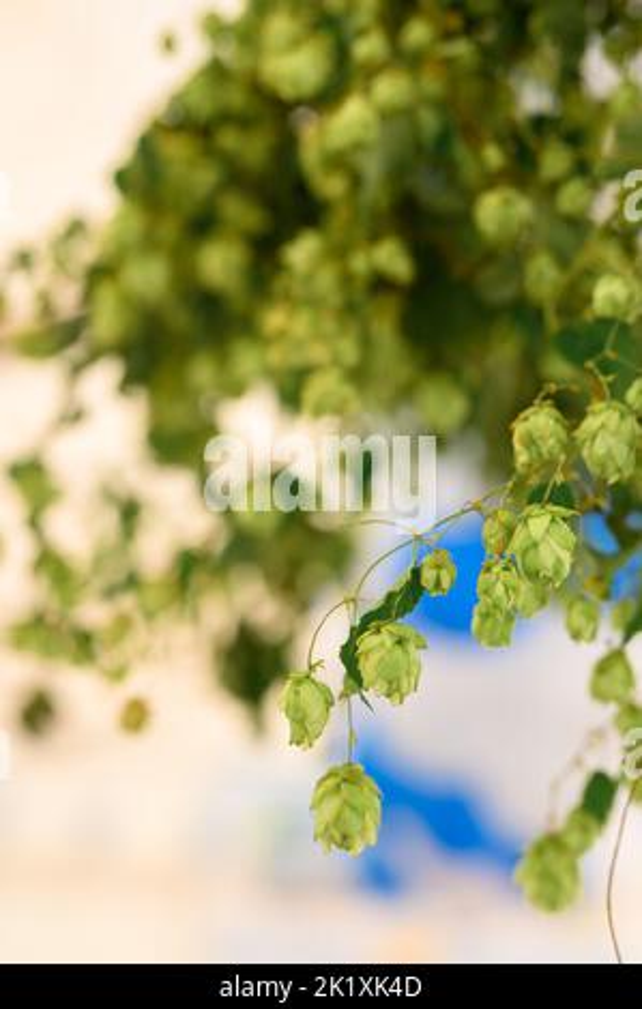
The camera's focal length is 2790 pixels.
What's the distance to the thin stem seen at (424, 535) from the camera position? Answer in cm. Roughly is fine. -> 102 centimeters.
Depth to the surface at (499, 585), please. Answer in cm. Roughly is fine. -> 99 centimeters.
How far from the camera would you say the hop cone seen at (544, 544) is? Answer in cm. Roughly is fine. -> 99 centimeters.
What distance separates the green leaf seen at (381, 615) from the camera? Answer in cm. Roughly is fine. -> 101 centimeters.
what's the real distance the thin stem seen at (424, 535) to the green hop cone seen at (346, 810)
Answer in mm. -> 106 millimeters.
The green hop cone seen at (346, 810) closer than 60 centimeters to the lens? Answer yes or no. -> No.
